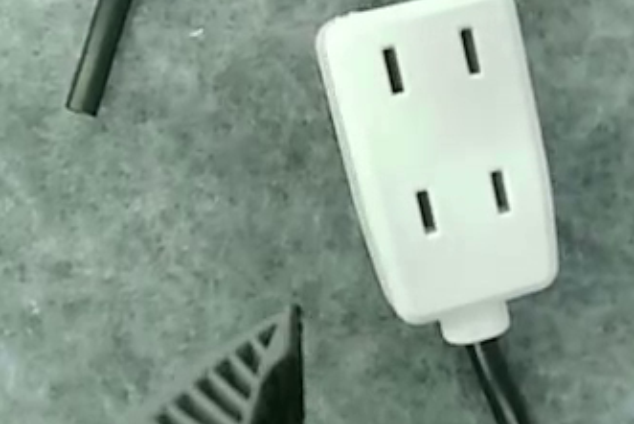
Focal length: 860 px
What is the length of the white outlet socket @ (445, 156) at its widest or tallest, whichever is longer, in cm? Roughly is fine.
6cm.

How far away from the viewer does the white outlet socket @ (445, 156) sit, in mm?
130mm.

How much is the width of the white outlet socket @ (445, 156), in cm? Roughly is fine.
3cm.

